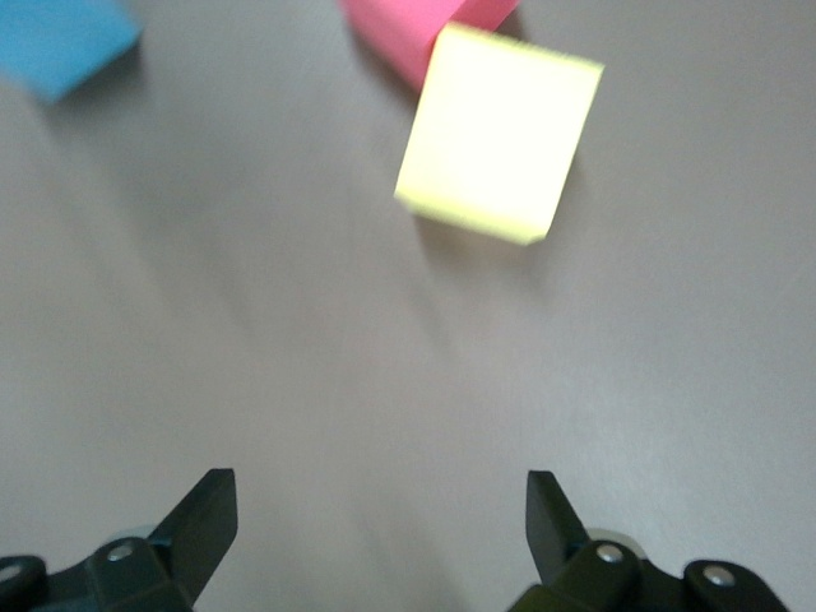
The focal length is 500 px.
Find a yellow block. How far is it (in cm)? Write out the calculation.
Position in the image: (500, 134)
Opposite edges: (416, 113), (573, 158)
Size in pixels = √((573 - 416)² + (158 - 113)²) = 163 px
Actual size ≈ 6.1 cm
Depth = focal length × actual size / size in pixels = 500 × 6.1 / 163 = 18.7 cm
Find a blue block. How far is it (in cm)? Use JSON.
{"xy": [58, 43], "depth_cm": 23.0}
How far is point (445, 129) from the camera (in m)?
0.185
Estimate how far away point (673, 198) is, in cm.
23.4
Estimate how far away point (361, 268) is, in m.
0.252
